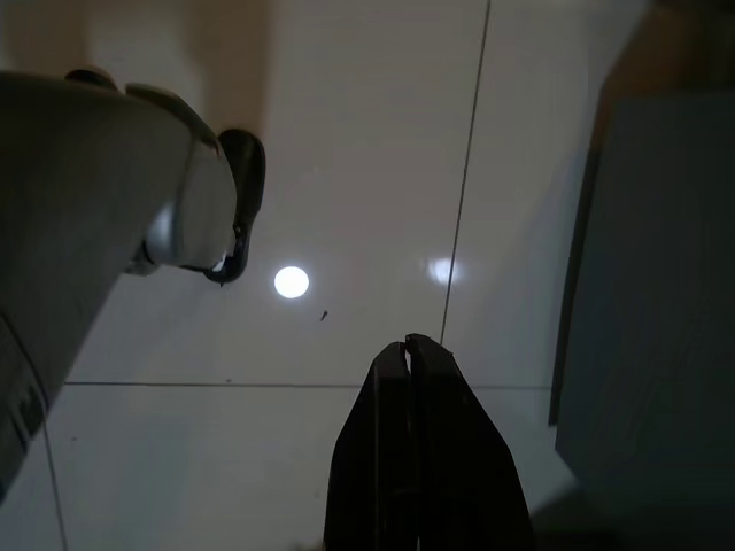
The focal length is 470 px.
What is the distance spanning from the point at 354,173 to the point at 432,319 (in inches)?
9.59

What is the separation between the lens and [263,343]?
0.67 meters

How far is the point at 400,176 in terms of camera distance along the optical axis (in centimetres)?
63.4

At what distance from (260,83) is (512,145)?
13.66 inches

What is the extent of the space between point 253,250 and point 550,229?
43.0 centimetres

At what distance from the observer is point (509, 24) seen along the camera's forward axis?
23.77 inches

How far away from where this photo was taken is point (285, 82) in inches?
22.94

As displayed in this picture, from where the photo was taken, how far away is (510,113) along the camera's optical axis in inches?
24.94

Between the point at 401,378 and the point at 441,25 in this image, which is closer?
the point at 401,378

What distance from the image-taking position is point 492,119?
24.89 inches

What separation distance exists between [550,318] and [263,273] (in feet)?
1.45

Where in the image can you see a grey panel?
(655, 297)

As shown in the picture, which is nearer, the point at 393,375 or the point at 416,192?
the point at 393,375

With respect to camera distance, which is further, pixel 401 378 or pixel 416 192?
pixel 416 192

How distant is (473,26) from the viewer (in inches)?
23.66

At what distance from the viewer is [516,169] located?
654 millimetres

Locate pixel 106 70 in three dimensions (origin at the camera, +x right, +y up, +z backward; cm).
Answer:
(-31.7, 23.8, -55.0)

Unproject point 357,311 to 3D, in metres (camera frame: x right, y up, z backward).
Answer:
(-0.019, -0.060, -0.673)
